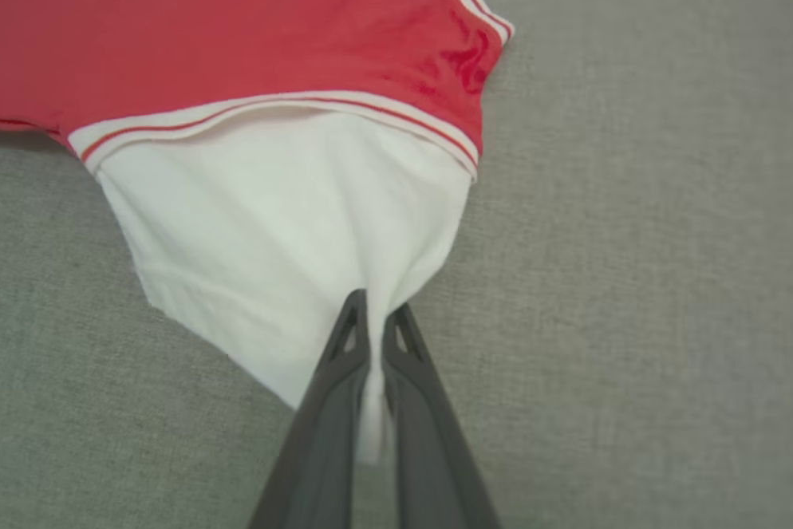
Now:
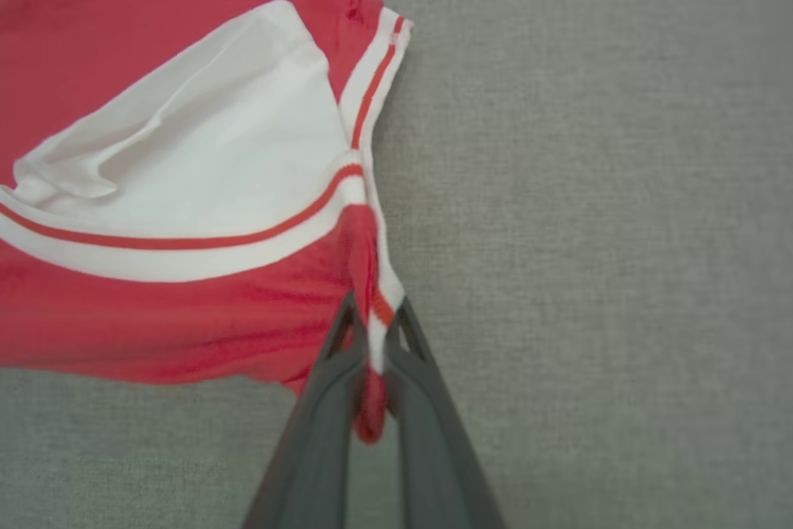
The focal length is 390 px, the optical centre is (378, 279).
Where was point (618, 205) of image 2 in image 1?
[635, 294]
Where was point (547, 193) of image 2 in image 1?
[574, 267]
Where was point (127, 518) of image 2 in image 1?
[103, 495]
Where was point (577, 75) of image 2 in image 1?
[623, 160]
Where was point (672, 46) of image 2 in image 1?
[713, 154]
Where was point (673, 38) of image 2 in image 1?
[716, 147]
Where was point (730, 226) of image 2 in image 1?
[728, 336]
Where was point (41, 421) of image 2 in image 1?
[31, 380]
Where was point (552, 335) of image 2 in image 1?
[551, 403]
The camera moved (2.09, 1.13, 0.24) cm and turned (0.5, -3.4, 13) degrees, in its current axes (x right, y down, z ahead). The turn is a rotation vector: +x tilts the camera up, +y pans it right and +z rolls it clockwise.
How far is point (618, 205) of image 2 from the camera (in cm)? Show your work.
In image 1: (635, 294)
Lens distortion: small
Without the rotation = (635, 294) rotated by (-0.5, 3.4, -13) degrees = (666, 235)
Disparity in x = 666 − 618 = 48 px
Pixels from centre = 666 − 378 = 288 px
Depth = (focal length × move right − pixels from centre × move ahead) ÷ disparity = (390 × 2.09 − 288 × 0.24) ÷ 48 = (815.1 − 69.12) ÷ 48 = 745.98 ÷ 48 = 15.5 cm
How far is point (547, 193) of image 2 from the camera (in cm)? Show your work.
In image 1: (574, 267)
Lens distortion: small
Without the rotation = (574, 267) rotated by (-0.5, 3.4, -13) degrees = (596, 222)
Disparity in x = 596 − 547 = 49 px
Pixels from centre = 596 − 378 = 218 px
Depth = (focal length × move right − pixels from centre × move ahead) ÷ disparity = (390 × 2.09 − 218 × 0.24) ÷ 49 = (815.1 − 52.32) ÷ 49 = 762.78 ÷ 49 = 15.6 cm
